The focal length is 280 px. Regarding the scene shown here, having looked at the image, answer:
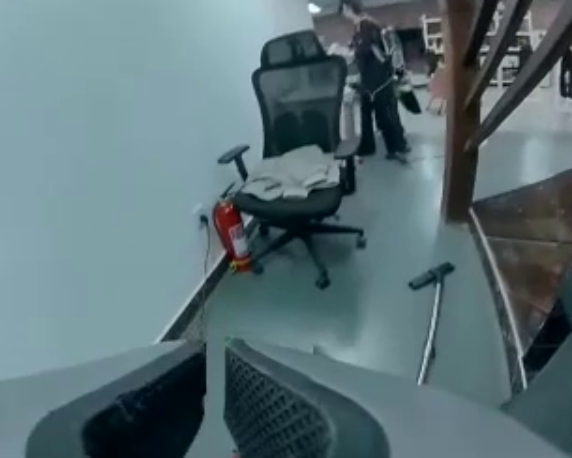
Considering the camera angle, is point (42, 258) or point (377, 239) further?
point (377, 239)

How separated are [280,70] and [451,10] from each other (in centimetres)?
96.0

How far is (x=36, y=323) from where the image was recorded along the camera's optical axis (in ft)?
2.052

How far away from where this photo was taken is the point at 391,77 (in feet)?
8.262

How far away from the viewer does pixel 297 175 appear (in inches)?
56.17

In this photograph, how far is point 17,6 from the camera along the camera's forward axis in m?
0.438

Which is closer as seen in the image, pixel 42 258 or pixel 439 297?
pixel 42 258

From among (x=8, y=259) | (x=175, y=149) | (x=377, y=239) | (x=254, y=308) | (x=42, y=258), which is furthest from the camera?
(x=377, y=239)

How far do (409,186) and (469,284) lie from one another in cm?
114.3

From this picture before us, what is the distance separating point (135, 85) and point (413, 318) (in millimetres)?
1554

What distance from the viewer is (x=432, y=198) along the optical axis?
2133 millimetres

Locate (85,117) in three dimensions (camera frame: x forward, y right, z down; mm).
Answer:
(740, -656, -371)

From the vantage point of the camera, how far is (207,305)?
1.442 metres

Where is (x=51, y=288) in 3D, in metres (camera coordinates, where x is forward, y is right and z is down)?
(0.675, -0.700, 0.204)

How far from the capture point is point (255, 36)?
1.952 metres

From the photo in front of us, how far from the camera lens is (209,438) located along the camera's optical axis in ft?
2.877

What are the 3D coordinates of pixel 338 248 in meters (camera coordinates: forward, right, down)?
(1.765, 0.319, 0.120)

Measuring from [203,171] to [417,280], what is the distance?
1218 mm

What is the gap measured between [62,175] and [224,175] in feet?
3.194

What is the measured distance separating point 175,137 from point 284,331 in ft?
3.341

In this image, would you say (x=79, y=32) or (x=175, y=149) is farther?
(x=175, y=149)

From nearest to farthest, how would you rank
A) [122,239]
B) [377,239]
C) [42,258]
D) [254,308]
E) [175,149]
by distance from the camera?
[42,258], [122,239], [175,149], [254,308], [377,239]

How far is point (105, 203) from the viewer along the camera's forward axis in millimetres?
859
